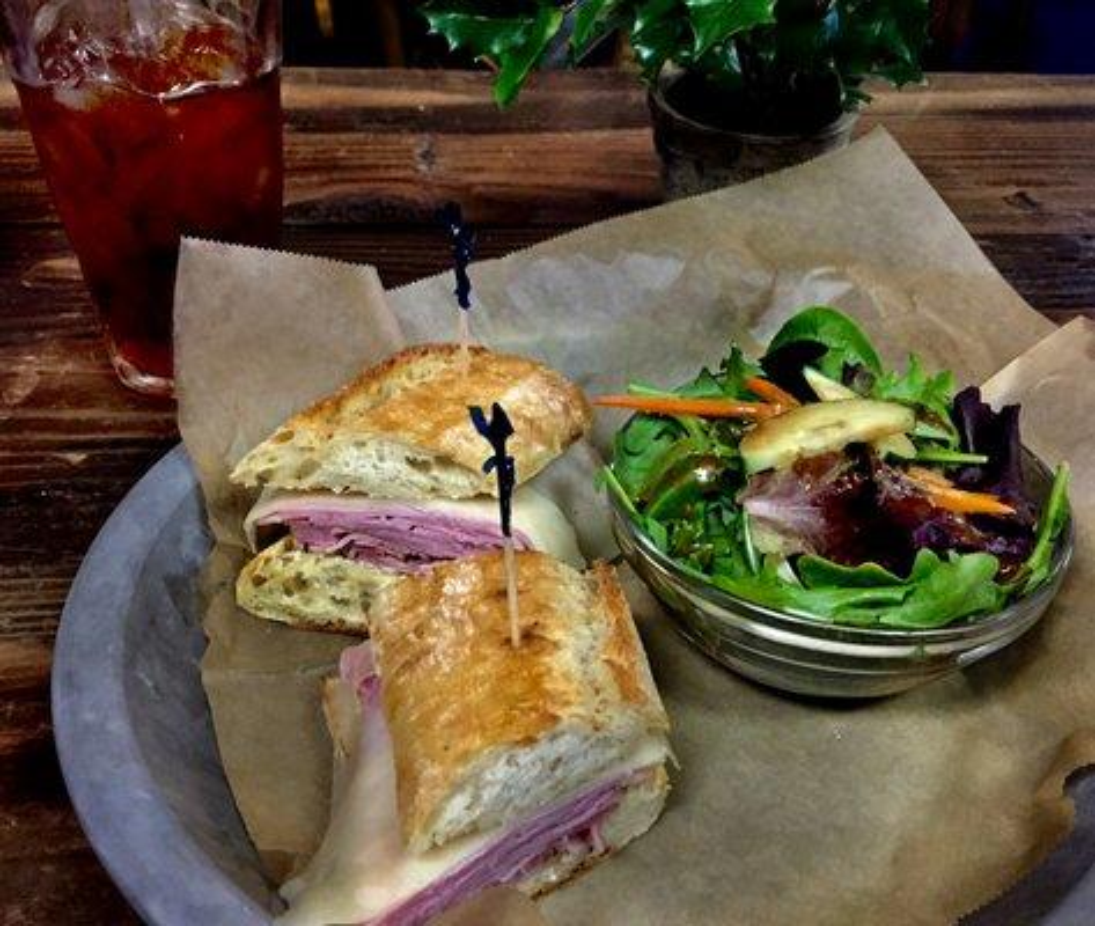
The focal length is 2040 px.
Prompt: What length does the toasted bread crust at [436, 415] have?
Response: I'd say 10.9 centimeters.

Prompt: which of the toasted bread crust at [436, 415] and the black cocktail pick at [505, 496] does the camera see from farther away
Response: Farther: the toasted bread crust

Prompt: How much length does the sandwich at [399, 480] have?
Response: close to 11.9 centimeters

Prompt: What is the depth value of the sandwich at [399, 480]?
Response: Close to 62.2 centimeters.

